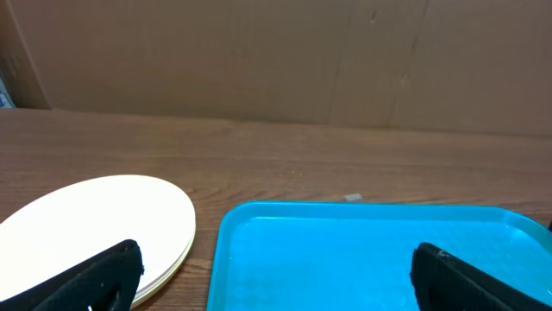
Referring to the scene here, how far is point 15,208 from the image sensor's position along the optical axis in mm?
332

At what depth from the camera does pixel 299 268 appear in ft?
0.948

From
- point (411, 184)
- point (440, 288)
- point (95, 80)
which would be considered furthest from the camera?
point (95, 80)

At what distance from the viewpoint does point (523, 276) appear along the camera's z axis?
0.994 feet

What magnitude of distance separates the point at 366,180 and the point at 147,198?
32.0 cm

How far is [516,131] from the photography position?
670 millimetres

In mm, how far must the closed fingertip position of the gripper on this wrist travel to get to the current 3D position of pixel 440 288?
51

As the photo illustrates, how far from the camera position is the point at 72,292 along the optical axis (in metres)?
0.064

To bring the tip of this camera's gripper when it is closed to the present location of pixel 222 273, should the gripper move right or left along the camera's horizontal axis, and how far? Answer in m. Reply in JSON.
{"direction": "left", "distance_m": 0.052}

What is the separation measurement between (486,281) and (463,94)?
673 millimetres

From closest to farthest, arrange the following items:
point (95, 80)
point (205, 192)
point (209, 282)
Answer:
point (209, 282) → point (205, 192) → point (95, 80)

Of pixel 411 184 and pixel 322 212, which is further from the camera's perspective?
pixel 411 184

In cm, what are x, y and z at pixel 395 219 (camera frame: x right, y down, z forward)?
(15.5, 8.3, 36.6)

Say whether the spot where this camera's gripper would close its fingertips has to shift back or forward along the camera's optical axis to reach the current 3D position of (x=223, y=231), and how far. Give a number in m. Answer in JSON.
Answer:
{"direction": "forward", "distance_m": 0.211}

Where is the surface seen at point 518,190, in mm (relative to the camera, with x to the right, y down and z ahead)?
(398, 56, 457)

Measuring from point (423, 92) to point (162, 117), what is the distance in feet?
1.852

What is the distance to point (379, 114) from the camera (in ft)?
2.061

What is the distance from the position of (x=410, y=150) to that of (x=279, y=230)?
1.156 feet

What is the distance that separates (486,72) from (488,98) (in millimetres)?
64

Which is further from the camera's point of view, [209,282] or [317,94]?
[317,94]

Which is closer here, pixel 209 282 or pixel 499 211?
pixel 209 282

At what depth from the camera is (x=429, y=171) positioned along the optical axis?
48.6 cm

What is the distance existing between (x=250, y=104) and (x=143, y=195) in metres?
0.331

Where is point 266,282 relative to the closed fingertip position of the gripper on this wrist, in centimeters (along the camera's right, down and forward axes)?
(-0.9, 8.9, 17.6)

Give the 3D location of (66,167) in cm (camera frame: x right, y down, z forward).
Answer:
(-31.4, 1.6, 41.3)

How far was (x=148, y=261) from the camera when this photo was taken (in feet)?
0.911

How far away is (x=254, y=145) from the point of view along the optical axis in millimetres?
517
